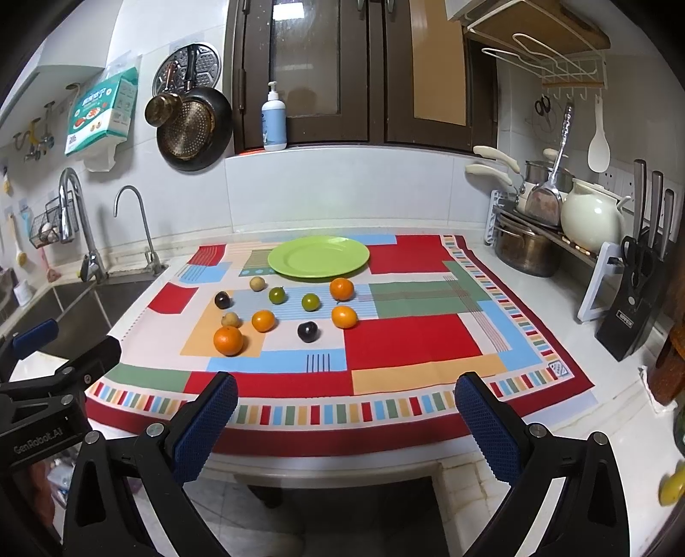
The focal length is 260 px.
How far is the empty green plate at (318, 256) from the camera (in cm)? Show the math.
Actual span ≈ 22.2 cm
Opposite edges: (267, 257), (369, 257)
Apparent span = 369 − 267 = 102 px
Depth = focal length × actual span / apparent span = 260 × 22.2 / 102 = 56.6 cm
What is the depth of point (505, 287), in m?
0.482
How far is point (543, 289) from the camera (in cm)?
47.8
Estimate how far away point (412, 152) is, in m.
0.577
